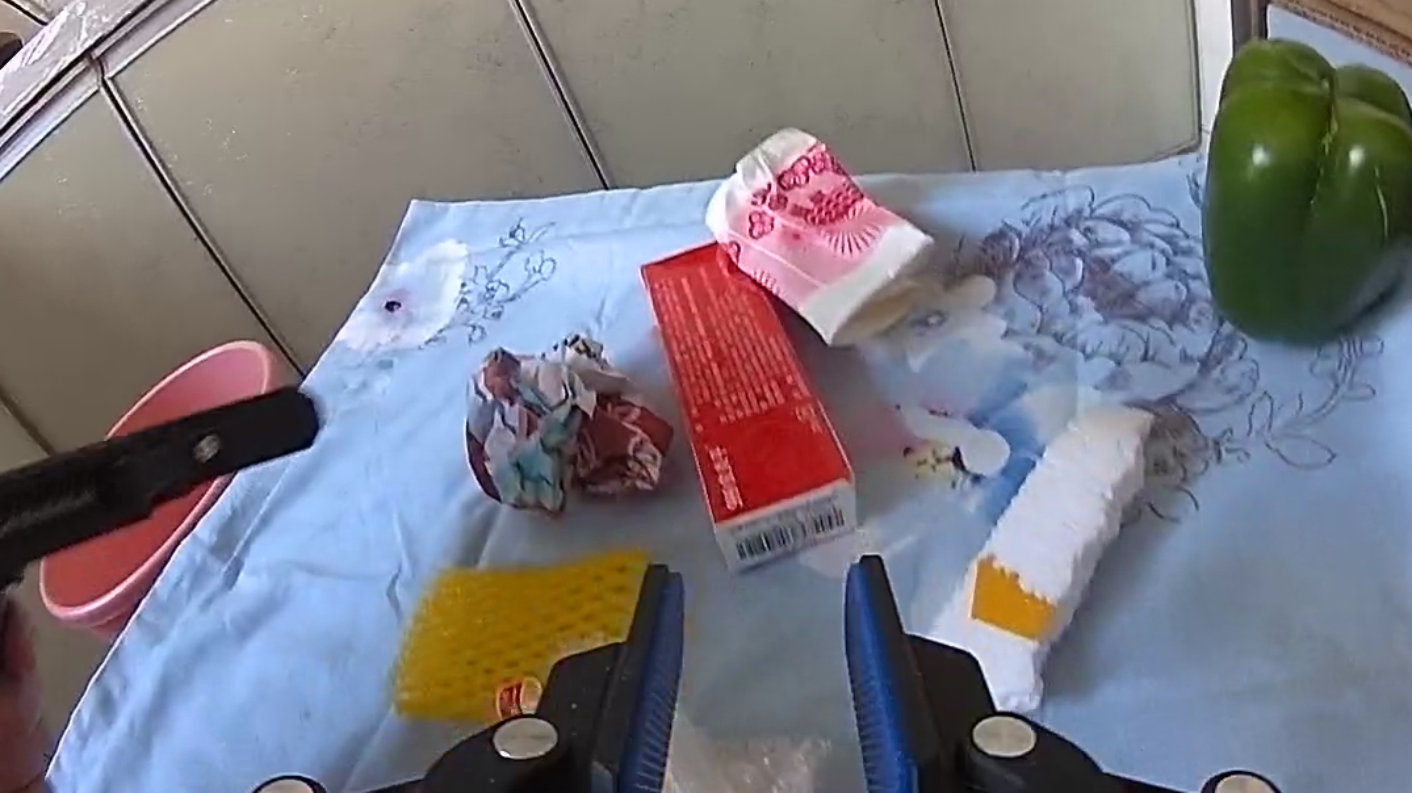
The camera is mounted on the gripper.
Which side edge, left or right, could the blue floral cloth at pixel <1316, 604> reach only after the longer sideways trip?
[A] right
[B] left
B
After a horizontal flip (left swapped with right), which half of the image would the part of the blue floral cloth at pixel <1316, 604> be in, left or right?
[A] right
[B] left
B
